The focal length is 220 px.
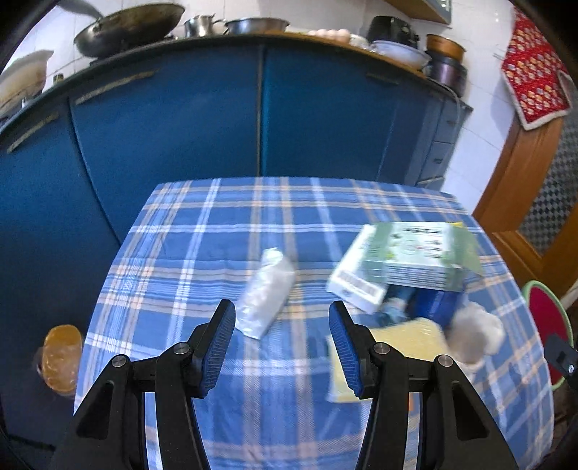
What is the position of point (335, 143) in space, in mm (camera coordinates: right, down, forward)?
(144, -286, 560)

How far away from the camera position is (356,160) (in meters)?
0.648

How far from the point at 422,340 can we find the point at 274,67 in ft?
1.619

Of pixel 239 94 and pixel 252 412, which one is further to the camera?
pixel 239 94

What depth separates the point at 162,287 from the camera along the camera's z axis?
0.632ft

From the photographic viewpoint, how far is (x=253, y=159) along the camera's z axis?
48.3 centimetres

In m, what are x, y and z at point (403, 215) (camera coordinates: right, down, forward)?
(0.173, -0.045, 0.289)

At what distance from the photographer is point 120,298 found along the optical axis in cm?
17.8

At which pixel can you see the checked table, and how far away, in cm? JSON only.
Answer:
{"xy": [202, 231], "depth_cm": 24.8}

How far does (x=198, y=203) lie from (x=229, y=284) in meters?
0.144

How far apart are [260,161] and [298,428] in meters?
0.509

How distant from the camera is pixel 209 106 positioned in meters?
0.348

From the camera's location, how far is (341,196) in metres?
0.310

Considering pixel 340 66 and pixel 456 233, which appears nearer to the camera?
pixel 456 233

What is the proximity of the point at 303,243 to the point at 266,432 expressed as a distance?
0.186m

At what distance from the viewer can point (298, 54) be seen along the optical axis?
33.9 cm

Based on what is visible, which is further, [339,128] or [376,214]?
[339,128]

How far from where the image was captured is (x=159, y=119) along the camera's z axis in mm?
316

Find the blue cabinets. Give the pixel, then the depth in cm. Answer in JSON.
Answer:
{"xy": [181, 119], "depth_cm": 34.0}
